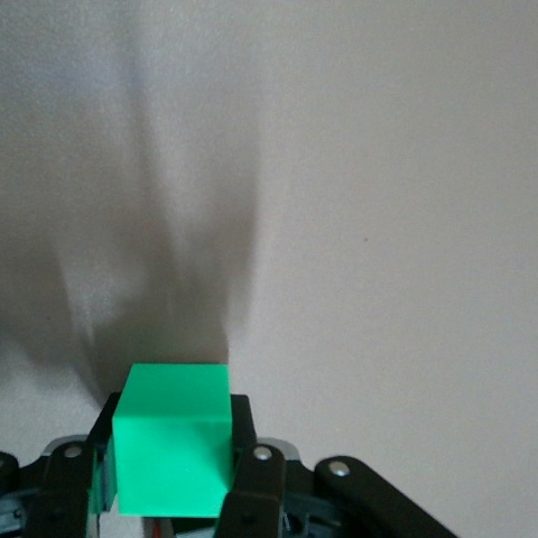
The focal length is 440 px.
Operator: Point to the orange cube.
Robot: Orange cube not visible
Operator: What width must the gripper clear to close on the green cube @ [174, 437] (cm)? Leave out the unit.
Robot: 3.3
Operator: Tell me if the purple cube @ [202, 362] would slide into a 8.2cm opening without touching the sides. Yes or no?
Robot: Not in this picture
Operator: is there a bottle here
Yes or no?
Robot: No
